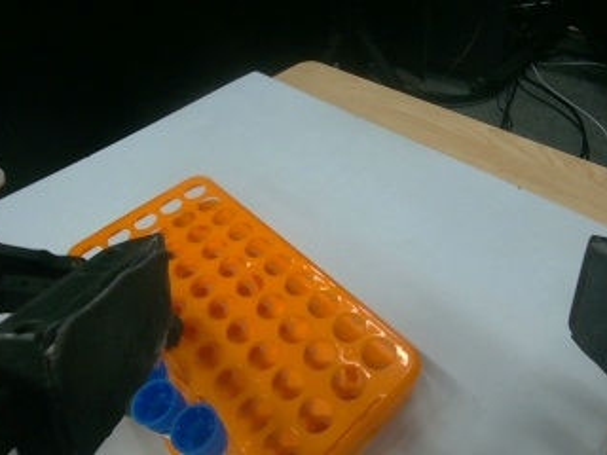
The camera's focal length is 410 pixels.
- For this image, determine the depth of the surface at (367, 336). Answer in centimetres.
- Around 22.6 centimetres.
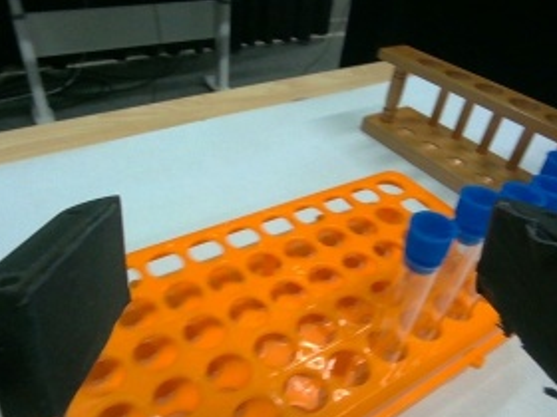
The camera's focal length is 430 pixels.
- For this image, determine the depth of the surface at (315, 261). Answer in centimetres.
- Around 22.9 centimetres.
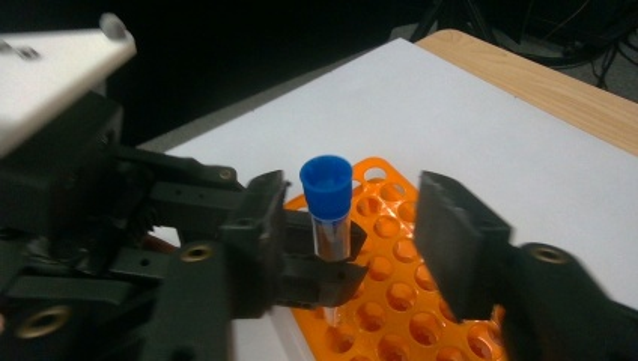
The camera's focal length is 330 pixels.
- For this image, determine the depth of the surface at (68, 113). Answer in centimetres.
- Around 11.9 centimetres.
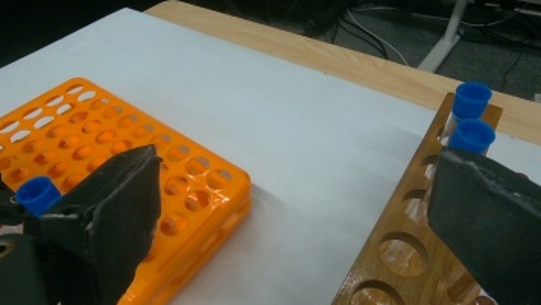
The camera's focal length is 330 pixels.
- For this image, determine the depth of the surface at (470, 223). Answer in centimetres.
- Around 7.9 centimetres.
